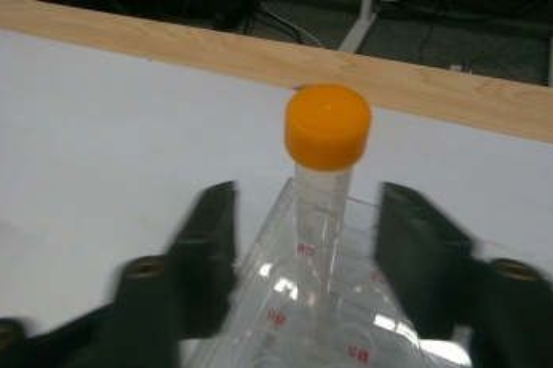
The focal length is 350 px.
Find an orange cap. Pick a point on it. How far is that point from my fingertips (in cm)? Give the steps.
Where the fingertips would meet: at (300, 218), depth ≈ 11.2 cm
Orange cap: at (328, 116), depth ≈ 8.0 cm
Forward = object depth - fingertip depth = 8.0 - 11.2 = -3.2 cm
Right of the fingertips ≈ 0.4 cm
Down from the fingertips ≈ -2.6 cm
Total distance = √(forward² + right² + down²) = √((-3.2)² + 0.4² + (-2.6)²) = 4.1 cm
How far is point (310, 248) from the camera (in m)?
0.103
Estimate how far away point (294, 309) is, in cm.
17.2
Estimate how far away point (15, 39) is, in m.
0.361
